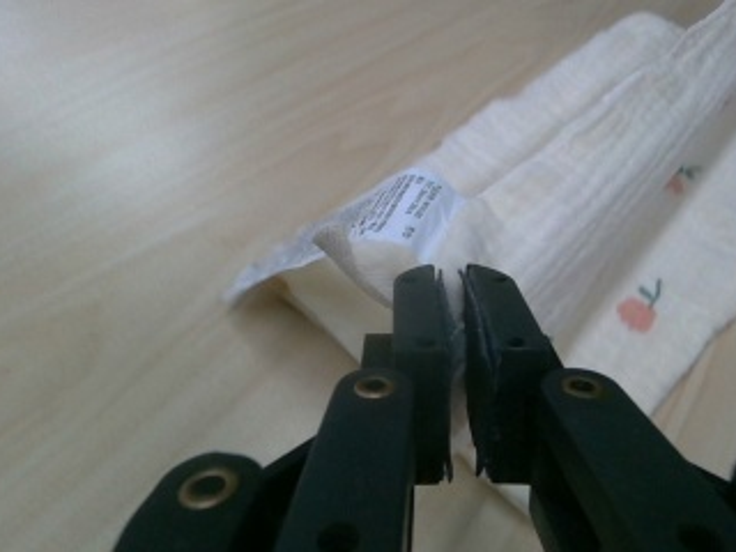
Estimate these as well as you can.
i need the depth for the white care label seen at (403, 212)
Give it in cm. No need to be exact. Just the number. 11
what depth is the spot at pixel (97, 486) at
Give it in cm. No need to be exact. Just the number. 14
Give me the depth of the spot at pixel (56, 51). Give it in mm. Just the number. 271
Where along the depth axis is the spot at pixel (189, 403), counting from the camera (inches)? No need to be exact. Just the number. 6
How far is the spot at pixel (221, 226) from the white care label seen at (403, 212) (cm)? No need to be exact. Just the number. 11
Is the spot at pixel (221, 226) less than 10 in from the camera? Yes
